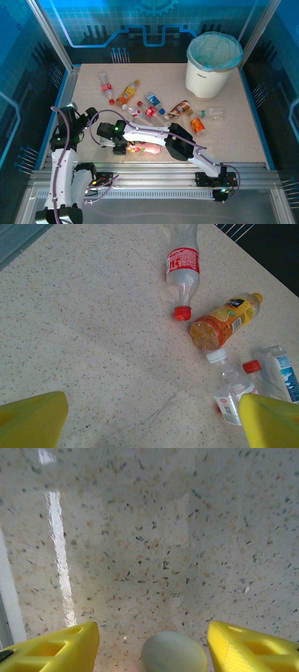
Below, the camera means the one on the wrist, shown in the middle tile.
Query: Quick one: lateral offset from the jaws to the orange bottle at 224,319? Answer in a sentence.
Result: Taken left-right from the claw, the orange bottle at 224,319 is located 0.12 m right.
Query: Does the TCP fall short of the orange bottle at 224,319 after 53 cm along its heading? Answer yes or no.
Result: No.
